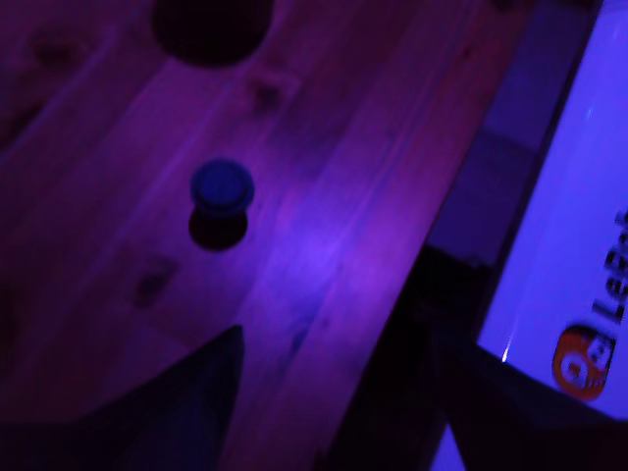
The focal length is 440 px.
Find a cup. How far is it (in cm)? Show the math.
Location: (211, 29)
Endpoints: (154, 33), (265, 33)
Size in pixels = 265 - 154 = 111 px
Real size ≈ 8.2 cm
Distance from the camera = focal length × real size / size in pixels = 440 × 8.2 / 111 = 32.5 cm
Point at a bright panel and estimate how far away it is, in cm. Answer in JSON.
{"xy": [569, 246], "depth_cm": 30.8}
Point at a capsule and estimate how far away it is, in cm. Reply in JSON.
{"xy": [223, 187], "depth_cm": 25.4}
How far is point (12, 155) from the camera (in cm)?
29.0
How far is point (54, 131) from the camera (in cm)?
29.9
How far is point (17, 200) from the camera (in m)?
0.282
